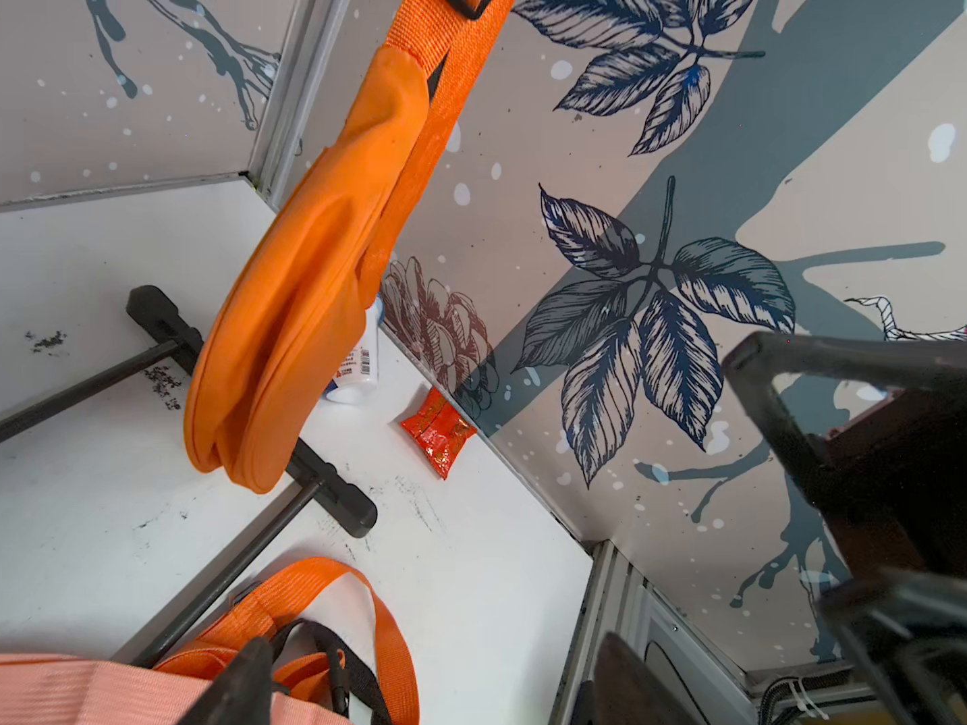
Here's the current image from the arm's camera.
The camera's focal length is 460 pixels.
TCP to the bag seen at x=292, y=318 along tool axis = 137 millimetres
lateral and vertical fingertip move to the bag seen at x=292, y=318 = 63 millimetres left, 24 millimetres up
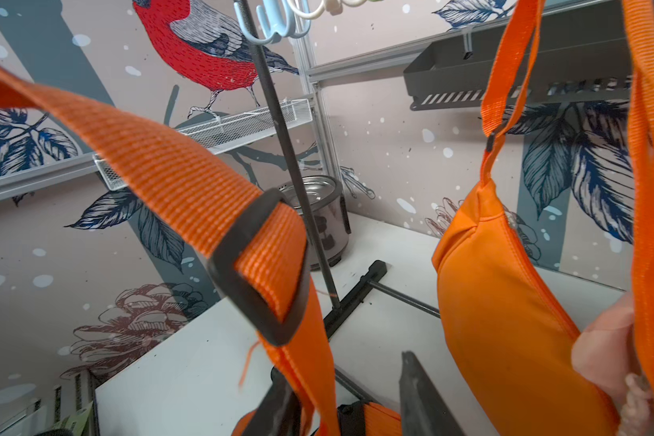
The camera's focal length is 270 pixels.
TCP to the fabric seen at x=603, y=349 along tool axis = 70 millimetres
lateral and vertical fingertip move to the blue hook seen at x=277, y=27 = 82 millimetres left, 126 millimetres up
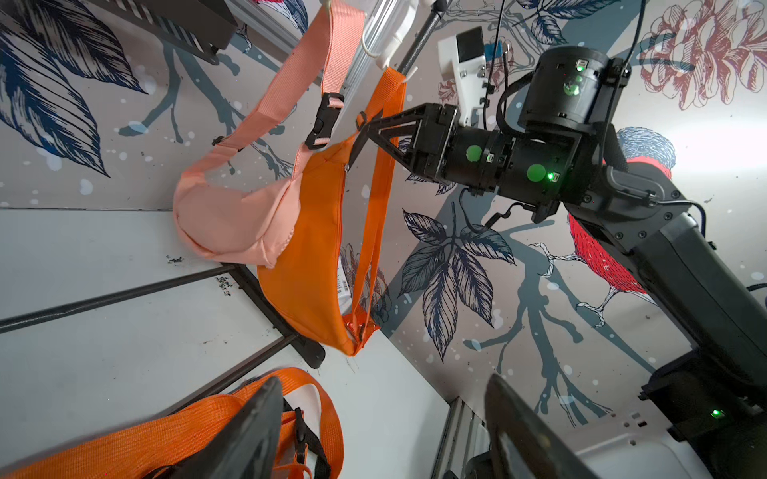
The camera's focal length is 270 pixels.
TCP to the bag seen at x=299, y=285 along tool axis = 268 millimetres
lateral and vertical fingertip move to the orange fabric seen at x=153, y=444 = 234 millimetres left, 217 millimetres down
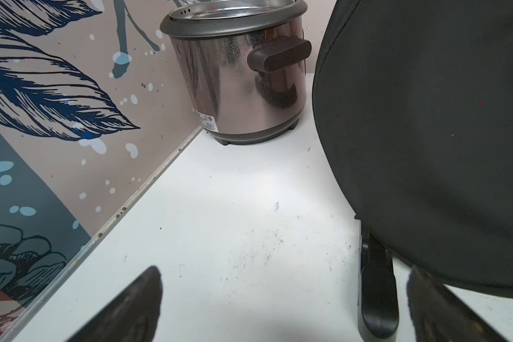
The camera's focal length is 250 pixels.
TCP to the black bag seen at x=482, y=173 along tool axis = 81 millimetres
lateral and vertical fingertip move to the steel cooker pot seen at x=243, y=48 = 46 millimetres left, 39 millimetres up
